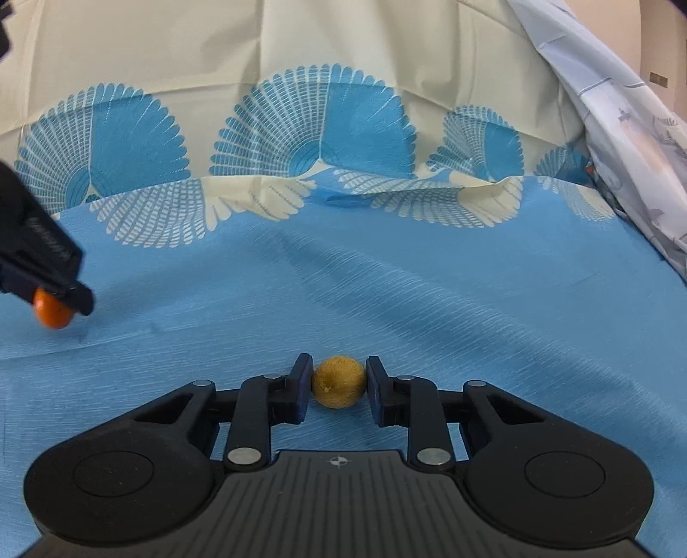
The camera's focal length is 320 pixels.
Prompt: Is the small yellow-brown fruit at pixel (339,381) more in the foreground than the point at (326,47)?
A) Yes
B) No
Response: A

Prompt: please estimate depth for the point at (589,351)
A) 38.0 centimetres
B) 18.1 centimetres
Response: B

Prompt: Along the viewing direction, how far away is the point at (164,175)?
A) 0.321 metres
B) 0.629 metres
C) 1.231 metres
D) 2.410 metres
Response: A

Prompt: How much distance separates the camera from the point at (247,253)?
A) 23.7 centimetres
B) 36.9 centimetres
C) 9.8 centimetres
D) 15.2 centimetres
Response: A

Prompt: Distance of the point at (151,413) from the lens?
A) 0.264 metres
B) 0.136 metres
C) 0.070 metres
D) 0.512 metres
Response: C

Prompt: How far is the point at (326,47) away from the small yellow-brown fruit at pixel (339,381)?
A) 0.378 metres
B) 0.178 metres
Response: A

